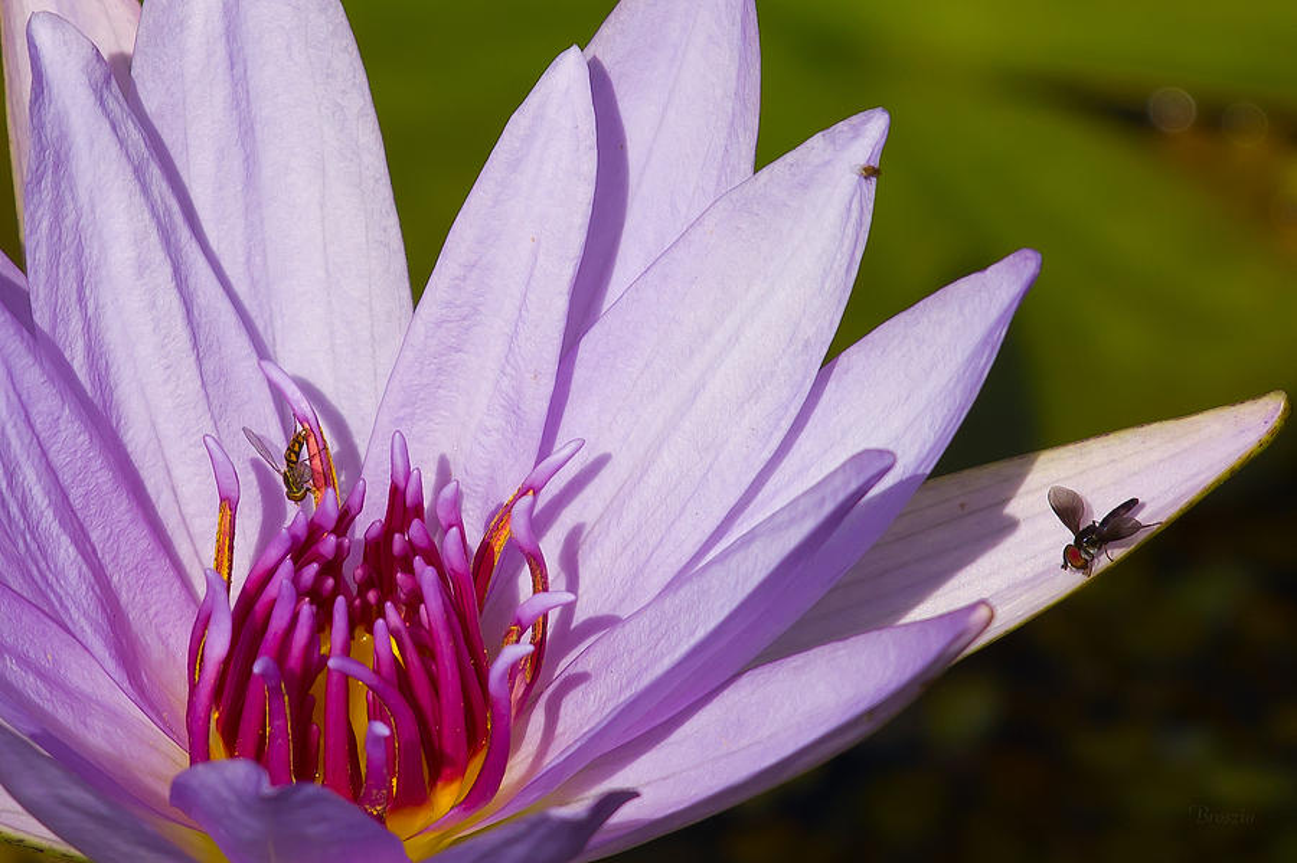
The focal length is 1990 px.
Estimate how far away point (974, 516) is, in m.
0.154
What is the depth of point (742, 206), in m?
0.146
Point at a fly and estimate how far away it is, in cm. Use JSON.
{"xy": [1094, 529], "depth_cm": 14.5}
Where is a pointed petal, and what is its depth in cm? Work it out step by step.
Location: (136, 290)
Edge pixels: (36, 18), (235, 566)
Apparent size = √((235 − 36)² + (566 − 18)²) = 583 px
Real size ≈ 4.2 cm
Depth = focal length × real size / apparent size = 1990 × 4.2 / 583 = 14.3 cm
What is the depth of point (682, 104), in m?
0.155
